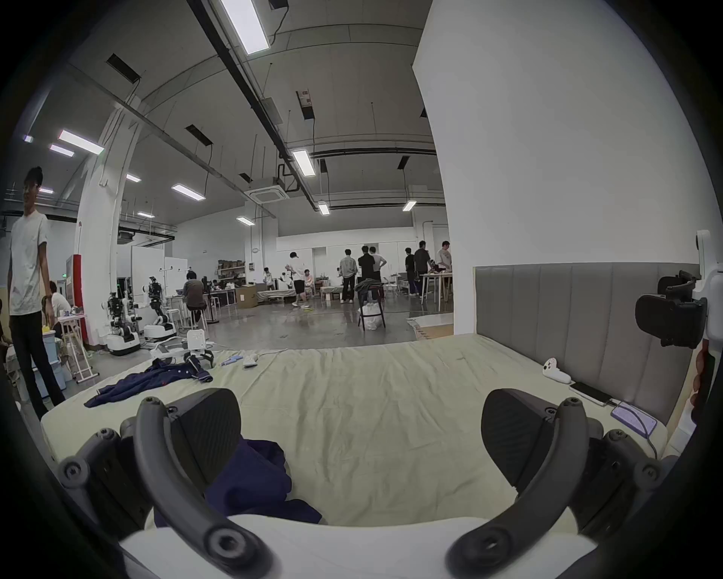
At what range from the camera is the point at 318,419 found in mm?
502

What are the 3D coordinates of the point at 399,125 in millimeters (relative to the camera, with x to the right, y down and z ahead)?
(1075, -4733, 4895)

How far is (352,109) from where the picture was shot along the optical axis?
4321mm

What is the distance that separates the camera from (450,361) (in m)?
0.799

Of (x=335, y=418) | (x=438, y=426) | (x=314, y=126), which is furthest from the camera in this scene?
(x=314, y=126)

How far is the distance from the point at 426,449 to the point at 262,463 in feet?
1.081

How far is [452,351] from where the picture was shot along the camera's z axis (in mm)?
905

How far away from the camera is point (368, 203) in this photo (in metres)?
7.869

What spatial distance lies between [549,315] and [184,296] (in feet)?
16.586

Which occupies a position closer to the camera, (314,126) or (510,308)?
(510,308)

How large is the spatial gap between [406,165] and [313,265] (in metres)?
5.176

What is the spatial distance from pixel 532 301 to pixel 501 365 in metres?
0.279

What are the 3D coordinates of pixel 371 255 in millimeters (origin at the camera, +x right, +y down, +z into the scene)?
(288, -1103, 6586)

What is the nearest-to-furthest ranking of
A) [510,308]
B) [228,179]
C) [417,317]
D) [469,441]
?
[469,441] < [510,308] < [417,317] < [228,179]

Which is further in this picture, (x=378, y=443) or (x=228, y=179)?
(x=228, y=179)

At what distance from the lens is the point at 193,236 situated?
23.444 ft

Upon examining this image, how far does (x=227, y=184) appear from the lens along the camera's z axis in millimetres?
5587

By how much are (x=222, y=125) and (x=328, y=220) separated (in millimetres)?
4983

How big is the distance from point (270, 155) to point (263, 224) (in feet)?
9.248

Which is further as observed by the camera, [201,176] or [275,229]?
[275,229]

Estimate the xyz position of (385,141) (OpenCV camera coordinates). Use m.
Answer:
(0.679, -4.371, 5.269)

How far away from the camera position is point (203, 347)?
33.12 inches

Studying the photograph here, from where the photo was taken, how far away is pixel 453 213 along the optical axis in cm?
143.8
